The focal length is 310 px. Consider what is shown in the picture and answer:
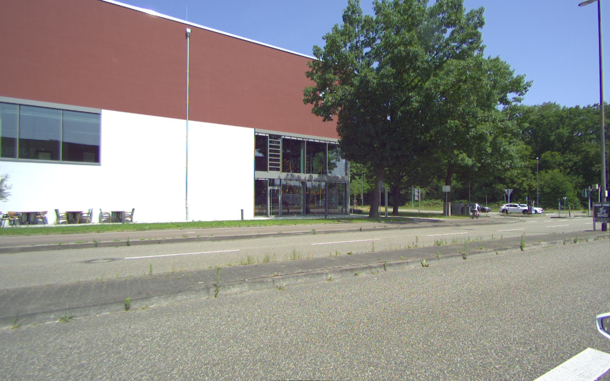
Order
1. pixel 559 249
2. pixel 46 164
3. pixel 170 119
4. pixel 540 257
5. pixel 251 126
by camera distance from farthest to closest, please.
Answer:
pixel 251 126 → pixel 170 119 → pixel 46 164 → pixel 559 249 → pixel 540 257

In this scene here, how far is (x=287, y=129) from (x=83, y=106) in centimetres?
1487

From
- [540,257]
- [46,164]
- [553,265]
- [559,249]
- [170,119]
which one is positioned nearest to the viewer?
[553,265]

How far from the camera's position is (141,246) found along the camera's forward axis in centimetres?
1038

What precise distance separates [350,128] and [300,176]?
791cm

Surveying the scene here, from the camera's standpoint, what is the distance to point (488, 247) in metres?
8.05

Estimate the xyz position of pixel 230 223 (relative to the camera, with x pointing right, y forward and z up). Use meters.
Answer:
(-4.11, 16.65, -1.56)

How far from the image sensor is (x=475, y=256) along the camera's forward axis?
7.41 meters

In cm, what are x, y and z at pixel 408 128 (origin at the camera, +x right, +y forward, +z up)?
(750, 2314, 461)

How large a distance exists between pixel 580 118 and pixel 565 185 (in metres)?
19.8

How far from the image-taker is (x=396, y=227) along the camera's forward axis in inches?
703

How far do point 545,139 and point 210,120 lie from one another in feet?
272

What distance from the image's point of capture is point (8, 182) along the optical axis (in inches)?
720

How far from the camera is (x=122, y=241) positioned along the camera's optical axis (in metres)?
11.3

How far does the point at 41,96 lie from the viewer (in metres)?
19.1

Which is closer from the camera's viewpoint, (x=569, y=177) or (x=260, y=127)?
(x=260, y=127)

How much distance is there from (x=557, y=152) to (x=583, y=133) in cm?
597

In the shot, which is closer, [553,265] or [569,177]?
[553,265]

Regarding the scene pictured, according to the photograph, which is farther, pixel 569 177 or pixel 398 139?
pixel 569 177

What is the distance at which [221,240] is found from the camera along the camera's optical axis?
38.9 feet

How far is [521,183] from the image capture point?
221 ft

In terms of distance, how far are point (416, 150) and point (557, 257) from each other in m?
17.5

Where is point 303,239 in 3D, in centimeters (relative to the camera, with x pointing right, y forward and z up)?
(-15, 1206, -174)
